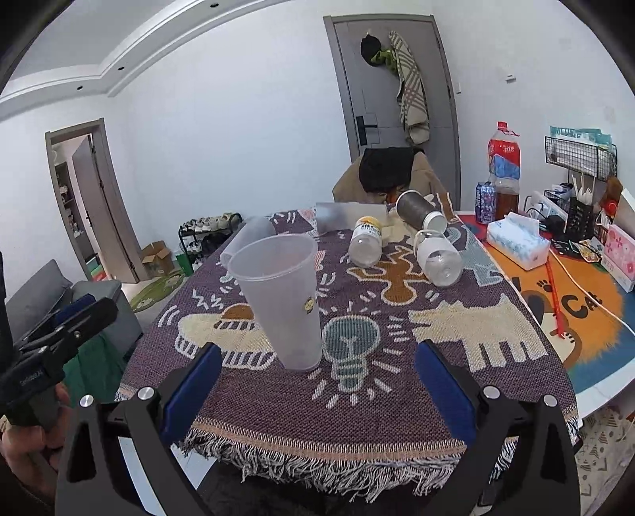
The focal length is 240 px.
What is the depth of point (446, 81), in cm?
126.6
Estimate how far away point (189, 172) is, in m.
1.971
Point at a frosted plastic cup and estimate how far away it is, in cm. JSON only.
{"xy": [283, 316], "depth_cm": 23.1}
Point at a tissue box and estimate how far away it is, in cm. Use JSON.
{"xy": [510, 235], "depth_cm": 39.5}
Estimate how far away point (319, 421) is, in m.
0.226
